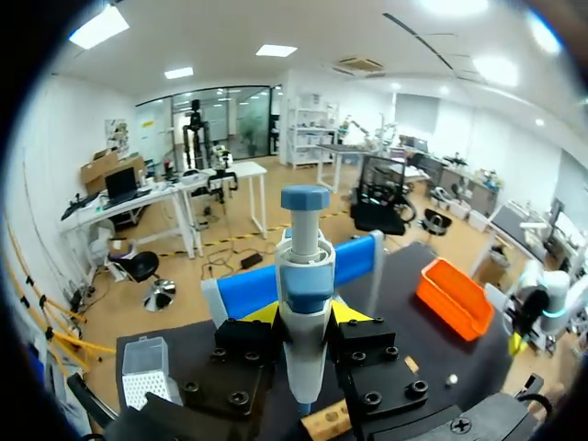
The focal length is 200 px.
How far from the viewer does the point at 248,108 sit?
4.594 meters

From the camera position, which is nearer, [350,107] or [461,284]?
[461,284]

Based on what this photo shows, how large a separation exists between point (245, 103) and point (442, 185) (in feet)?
17.415

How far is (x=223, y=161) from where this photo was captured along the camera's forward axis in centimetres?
128.7

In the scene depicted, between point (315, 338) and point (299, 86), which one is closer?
point (315, 338)

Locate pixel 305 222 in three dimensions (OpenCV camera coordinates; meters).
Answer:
(0.001, -0.003, 0.078)

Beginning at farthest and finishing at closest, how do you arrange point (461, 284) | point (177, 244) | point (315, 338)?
point (177, 244) → point (461, 284) → point (315, 338)

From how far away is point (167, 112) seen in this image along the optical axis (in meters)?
3.530

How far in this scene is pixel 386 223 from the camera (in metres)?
1.510

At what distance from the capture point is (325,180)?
3.749 meters

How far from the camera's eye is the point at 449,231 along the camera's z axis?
2368 mm

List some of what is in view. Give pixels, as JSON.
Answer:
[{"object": "pipette", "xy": [305, 265]}]

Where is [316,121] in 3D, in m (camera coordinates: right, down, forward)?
(0.309, -2.638, 4.225)

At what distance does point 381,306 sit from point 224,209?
2.488 meters

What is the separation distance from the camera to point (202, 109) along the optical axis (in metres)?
4.012

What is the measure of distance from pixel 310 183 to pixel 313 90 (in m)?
2.471

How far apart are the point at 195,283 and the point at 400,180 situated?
2.033 meters

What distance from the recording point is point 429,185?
3936 millimetres
